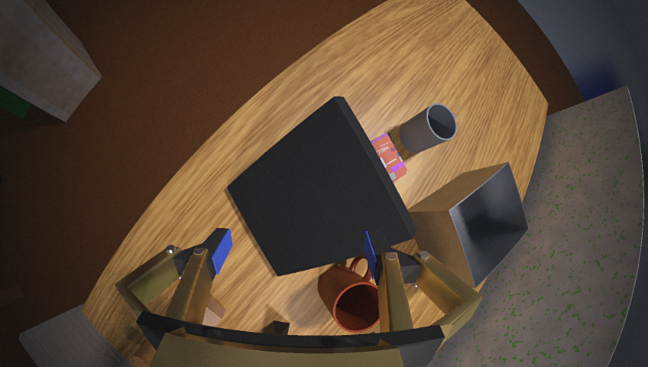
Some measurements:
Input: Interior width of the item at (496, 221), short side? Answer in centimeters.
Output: About 14.1 cm.
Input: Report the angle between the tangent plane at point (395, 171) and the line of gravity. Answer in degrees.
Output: About 90 deg.
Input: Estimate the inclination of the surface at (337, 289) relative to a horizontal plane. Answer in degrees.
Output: About 90 deg.
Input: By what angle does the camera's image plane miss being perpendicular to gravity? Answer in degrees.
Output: About 14 deg.
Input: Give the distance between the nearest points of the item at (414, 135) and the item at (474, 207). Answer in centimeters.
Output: About 8.6 cm.
